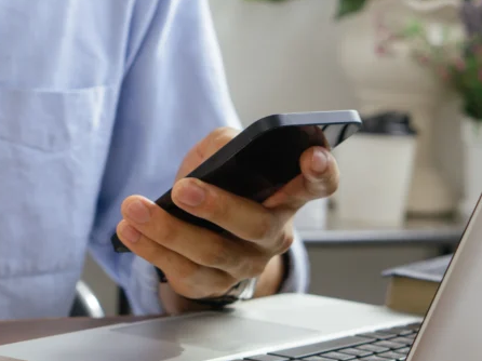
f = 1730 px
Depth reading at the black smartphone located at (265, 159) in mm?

About 964 mm

